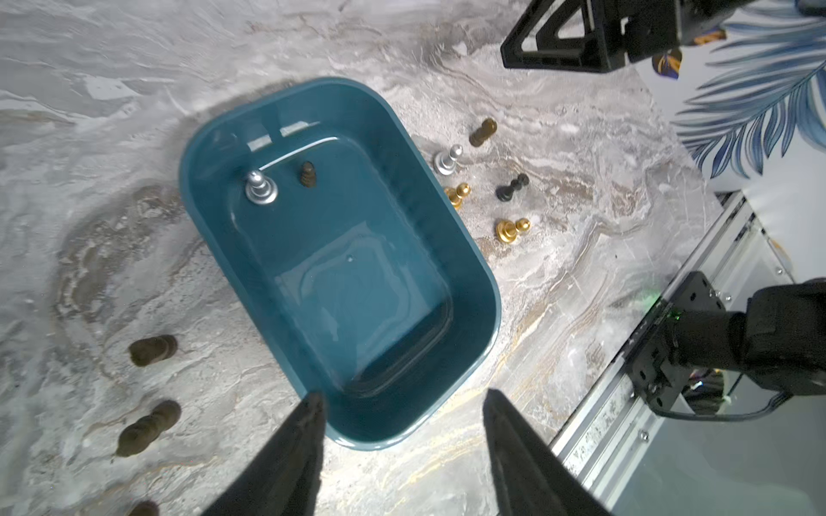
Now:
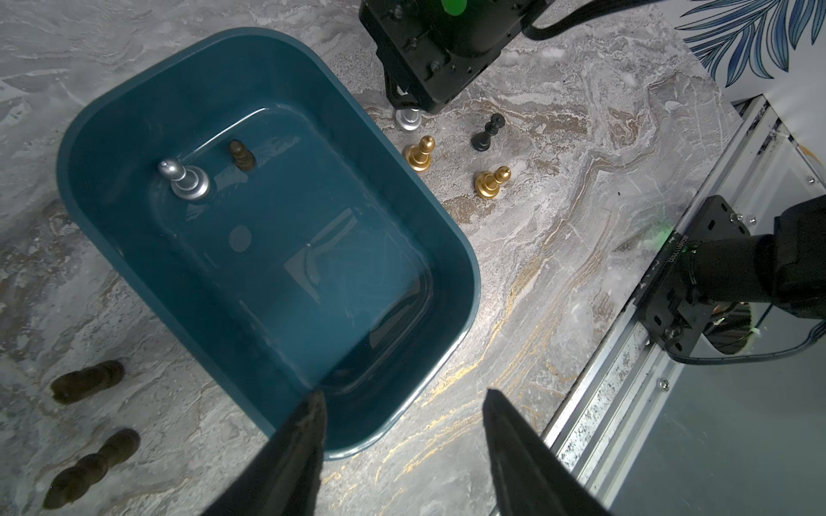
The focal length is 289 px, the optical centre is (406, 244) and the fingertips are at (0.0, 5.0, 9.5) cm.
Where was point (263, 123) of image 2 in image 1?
[328, 150]
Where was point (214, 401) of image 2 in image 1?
[250, 387]
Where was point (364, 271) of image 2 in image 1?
[394, 290]
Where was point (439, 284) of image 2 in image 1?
[459, 311]
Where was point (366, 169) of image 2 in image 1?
[409, 202]
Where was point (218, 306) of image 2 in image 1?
[270, 301]
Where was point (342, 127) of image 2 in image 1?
[397, 164]
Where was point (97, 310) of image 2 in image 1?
[164, 288]
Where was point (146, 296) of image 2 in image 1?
[233, 282]
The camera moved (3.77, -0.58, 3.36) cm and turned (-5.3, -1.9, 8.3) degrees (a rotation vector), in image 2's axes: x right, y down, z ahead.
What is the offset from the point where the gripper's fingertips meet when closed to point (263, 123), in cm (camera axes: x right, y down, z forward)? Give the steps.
Same point in image 1: (328, 150)
Lens distortion: small
Corrected for the turn = (328, 150) rotated by (5.3, 1.9, -8.3) degrees = (321, 133)
Disparity in x = 321 − 263 = 58 px
Pixels from centre = 321 − 406 = -85 px
Depth = (focal length × move right − pixels from centre × move ahead) / disparity = (289 × 3.77 − (-85) × 3.36) / 58 = (1089.53 − (-285.6)) / 58 = 1375.13 / 58 = 23.7 cm
Right of the camera ≈ -11.8 cm
Down from the camera ≈ -9.3 cm
From the fingertips = (right, down, depth) − fingertips = (-11.8, -9.3, 23.7) − (0.0, 5.0, 9.5) = (-11.8, -14.3, 14.2) cm
Would the fingertips close on that exact spot? no
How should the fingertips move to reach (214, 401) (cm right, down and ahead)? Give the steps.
Same point in image 1: (250, 387)
Lens distortion: small
Corrected for the turn = (250, 387) rotated by (5.3, 1.9, -8.3) degrees = (287, 372)
Disparity in x = 287 − 214 = 73 px
Pixels from centre = 287 − 406 = -119 px
Depth = (focal length × move right − pixels from centre × move ahead) / disparity = (289 × 3.77 − (-119) × 3.36) / 73 = (1089.53 − (-399.84)) / 73 = 1489.37 / 73 = 20.4 cm
Right of the camera ≈ -13.6 cm
Down from the camera ≈ 10.5 cm
From the fingertips = (right, down, depth) − fingertips = (-13.6, 10.5, 20.4) − (0.0, 5.0, 9.5) = (-13.6, 5.5, 10.9) cm
Would the fingertips close on that exact spot? no
